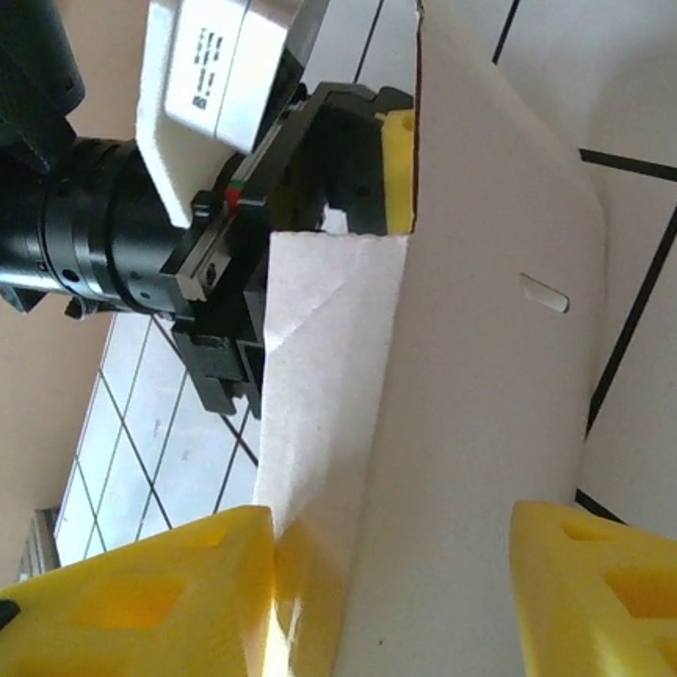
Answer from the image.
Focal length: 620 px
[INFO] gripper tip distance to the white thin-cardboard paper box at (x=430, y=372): 2.9 cm
